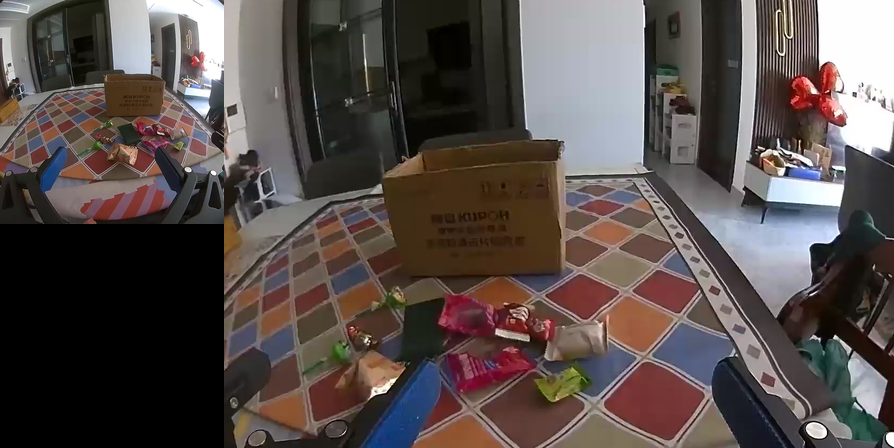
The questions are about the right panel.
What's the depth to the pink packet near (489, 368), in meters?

around 0.274 m

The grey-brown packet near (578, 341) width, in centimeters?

around 3.3 cm

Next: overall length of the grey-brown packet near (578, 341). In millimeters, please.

around 58 mm

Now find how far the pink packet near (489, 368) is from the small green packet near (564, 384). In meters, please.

around 0.069 m

